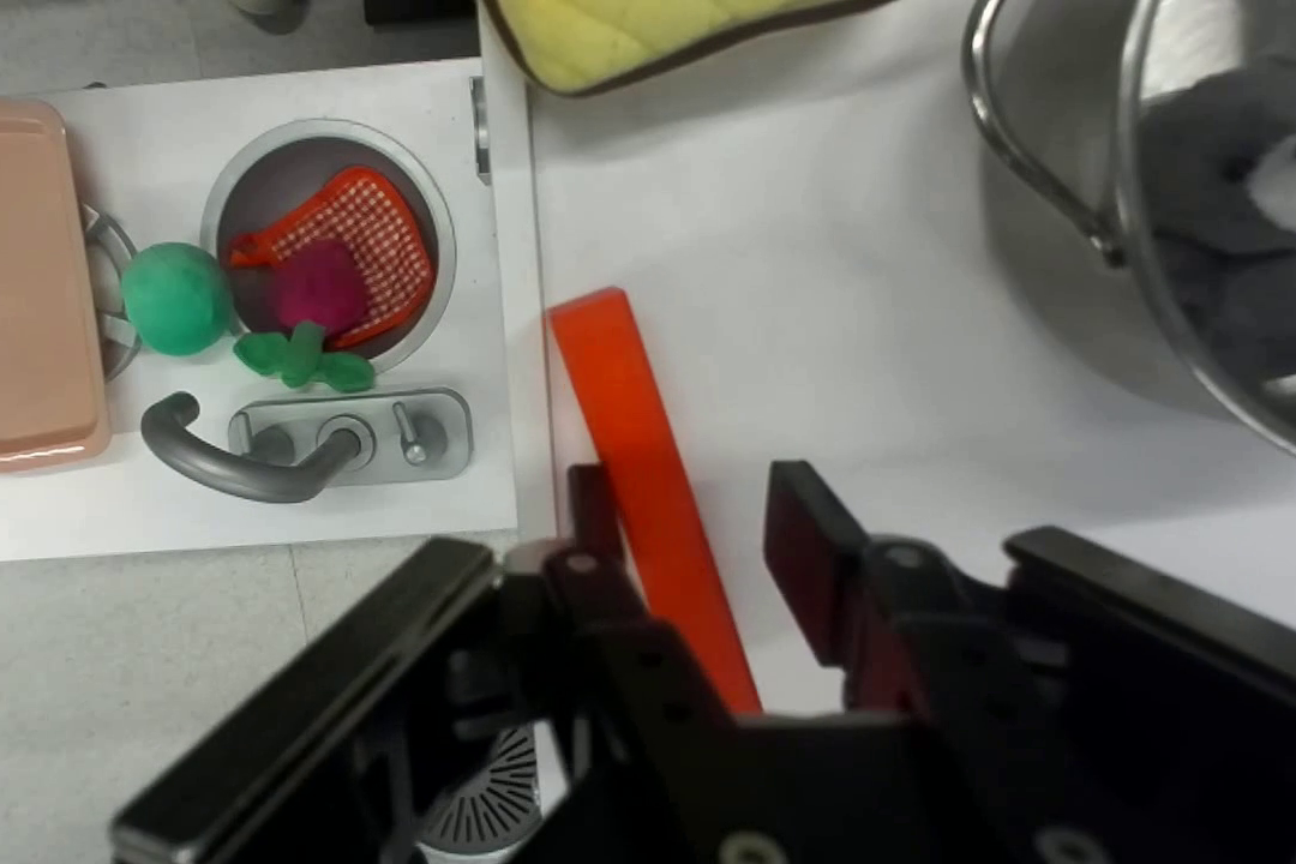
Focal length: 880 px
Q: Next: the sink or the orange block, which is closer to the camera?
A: the orange block
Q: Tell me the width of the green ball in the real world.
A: 2.3in
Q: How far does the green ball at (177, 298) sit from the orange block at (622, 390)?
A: 16.0in
